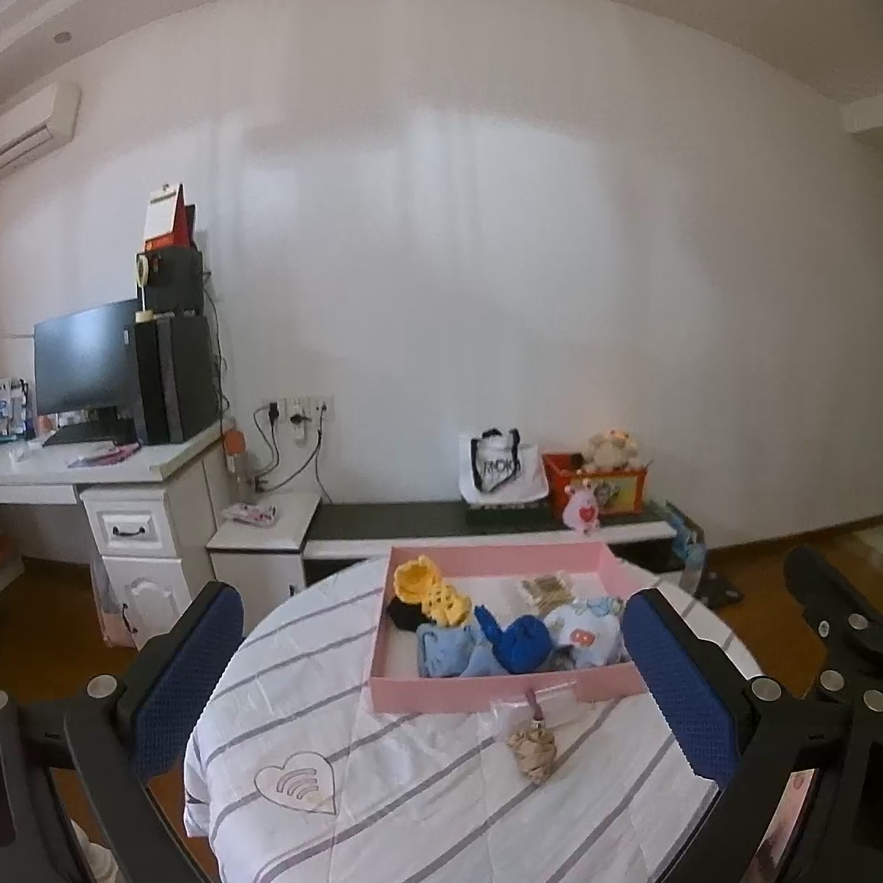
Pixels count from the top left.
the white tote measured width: 10.9 in
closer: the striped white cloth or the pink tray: The striped white cloth
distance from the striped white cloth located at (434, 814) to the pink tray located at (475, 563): 14.3 in
